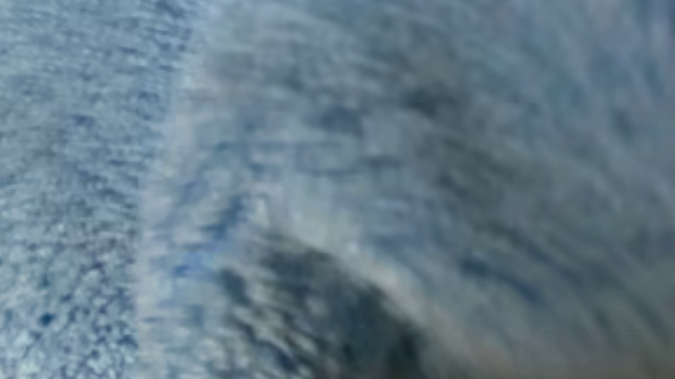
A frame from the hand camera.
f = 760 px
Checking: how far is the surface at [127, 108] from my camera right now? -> approximately 11.4 centimetres
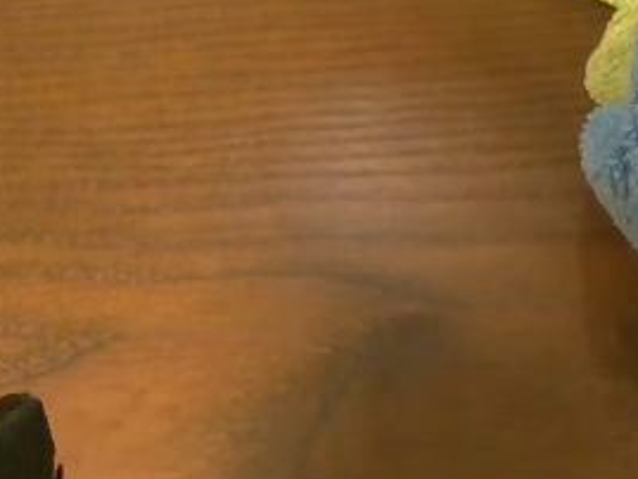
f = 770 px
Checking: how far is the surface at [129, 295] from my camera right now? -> approximately 20.5 centimetres
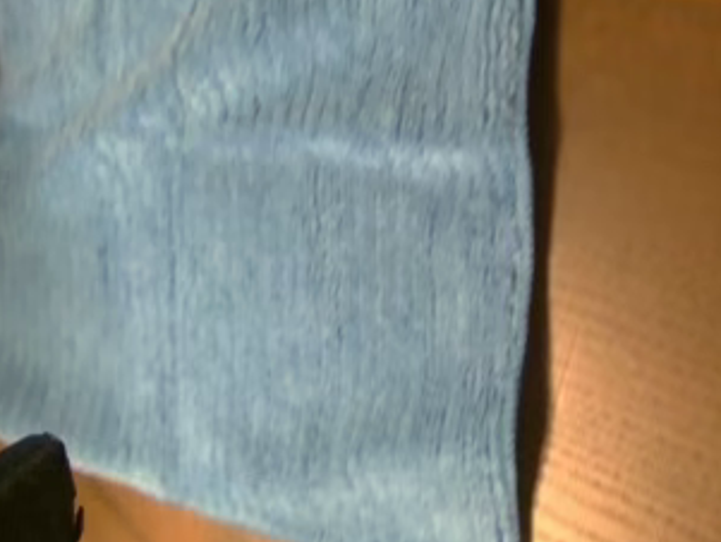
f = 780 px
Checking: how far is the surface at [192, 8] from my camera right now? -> approximately 28.0 centimetres
